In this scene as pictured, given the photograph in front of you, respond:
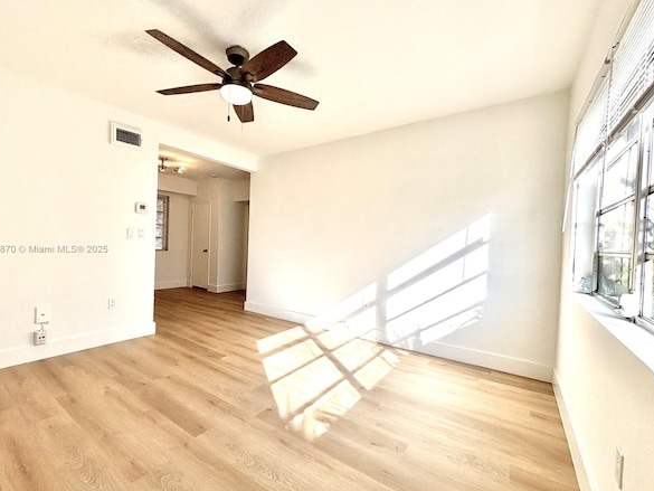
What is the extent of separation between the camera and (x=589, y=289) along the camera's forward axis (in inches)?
76.7

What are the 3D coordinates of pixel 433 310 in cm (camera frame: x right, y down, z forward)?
(115, 71, 303)

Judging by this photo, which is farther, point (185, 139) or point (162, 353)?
point (185, 139)

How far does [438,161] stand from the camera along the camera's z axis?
3.04 meters

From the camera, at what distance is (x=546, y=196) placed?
100 inches

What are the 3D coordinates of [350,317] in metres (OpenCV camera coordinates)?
(0.30, 0.94, 3.62)

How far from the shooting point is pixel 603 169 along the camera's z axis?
6.03 ft

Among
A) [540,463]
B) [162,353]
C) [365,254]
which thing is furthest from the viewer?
[365,254]

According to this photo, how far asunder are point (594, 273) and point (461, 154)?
1558 millimetres

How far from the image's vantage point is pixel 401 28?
1809mm

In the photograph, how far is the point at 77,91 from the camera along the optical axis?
2.70 metres

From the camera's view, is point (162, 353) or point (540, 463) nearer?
point (540, 463)

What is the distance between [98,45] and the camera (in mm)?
2032

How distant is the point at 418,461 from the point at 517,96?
9.96 feet

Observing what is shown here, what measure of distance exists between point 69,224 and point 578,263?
14.8 feet

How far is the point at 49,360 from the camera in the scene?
2558 mm

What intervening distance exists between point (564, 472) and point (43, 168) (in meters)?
4.49

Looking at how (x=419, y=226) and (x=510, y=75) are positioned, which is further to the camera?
(x=419, y=226)

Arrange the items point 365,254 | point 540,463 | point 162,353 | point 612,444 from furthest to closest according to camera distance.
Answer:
point 365,254 > point 162,353 > point 540,463 > point 612,444

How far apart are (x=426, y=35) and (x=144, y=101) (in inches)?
107

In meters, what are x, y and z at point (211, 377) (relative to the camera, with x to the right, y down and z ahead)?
(-0.99, 1.13, 2.35)

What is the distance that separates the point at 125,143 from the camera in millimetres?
3106

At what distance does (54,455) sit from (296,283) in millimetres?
2957
